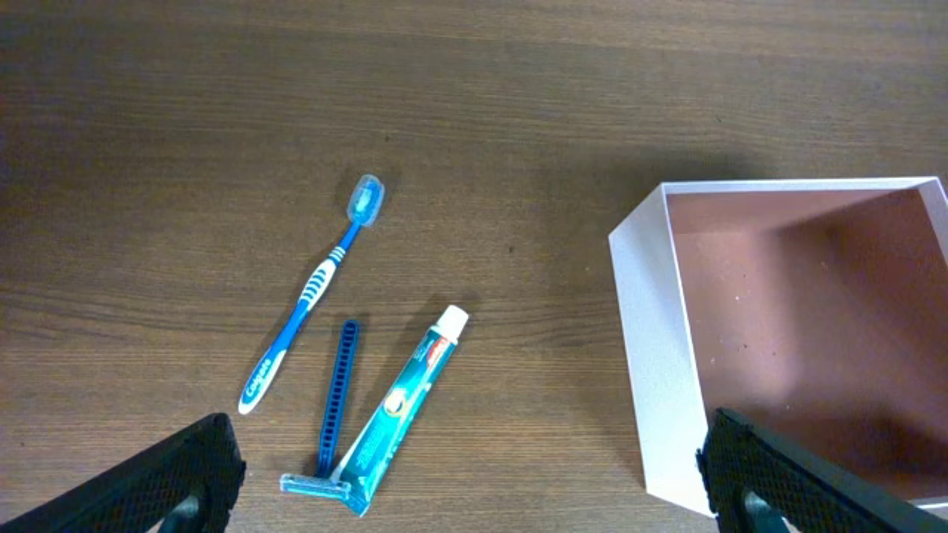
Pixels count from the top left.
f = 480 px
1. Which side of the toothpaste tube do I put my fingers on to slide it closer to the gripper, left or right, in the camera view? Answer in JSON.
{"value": "left"}
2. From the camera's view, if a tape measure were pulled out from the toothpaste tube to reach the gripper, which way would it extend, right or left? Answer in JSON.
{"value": "right"}
